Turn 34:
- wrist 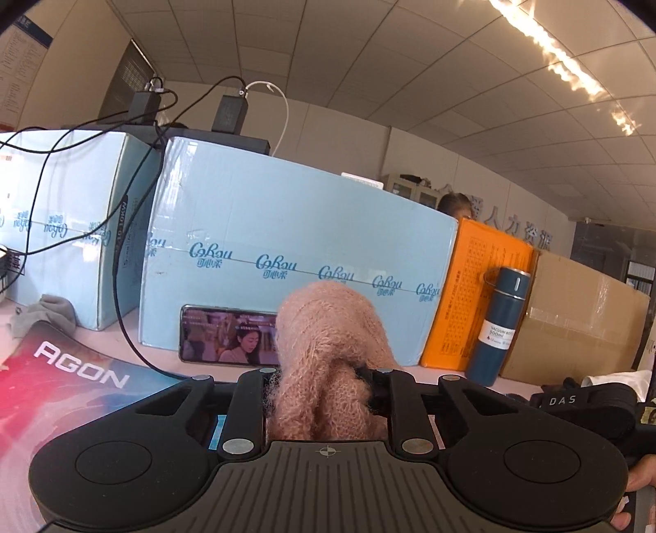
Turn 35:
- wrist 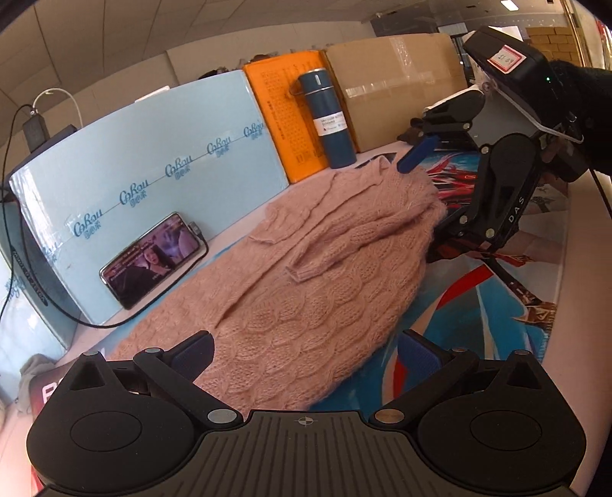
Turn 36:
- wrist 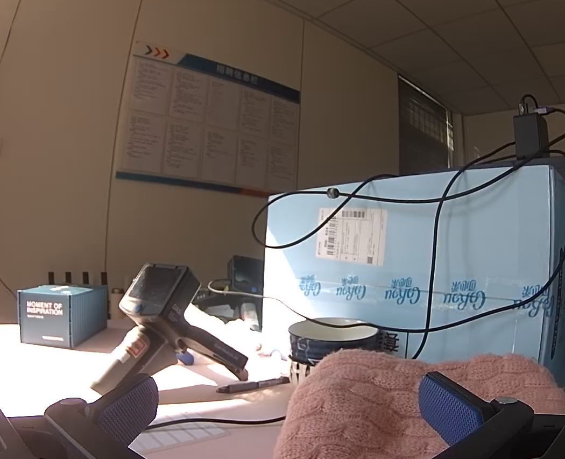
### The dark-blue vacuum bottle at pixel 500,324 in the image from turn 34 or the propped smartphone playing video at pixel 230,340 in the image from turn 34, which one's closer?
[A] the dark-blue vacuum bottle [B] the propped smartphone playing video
[B] the propped smartphone playing video

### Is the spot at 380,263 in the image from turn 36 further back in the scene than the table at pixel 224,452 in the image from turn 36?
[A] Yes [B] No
[A] Yes

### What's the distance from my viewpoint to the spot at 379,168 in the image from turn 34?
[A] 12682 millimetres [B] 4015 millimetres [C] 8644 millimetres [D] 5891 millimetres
[B] 4015 millimetres

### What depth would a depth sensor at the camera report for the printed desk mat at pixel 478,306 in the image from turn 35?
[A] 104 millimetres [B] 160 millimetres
[B] 160 millimetres

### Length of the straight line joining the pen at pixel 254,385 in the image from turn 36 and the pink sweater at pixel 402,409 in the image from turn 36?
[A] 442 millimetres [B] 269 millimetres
[B] 269 millimetres

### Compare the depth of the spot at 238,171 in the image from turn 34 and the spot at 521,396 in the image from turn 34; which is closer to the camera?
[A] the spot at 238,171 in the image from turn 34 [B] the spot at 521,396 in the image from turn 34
[A] the spot at 238,171 in the image from turn 34

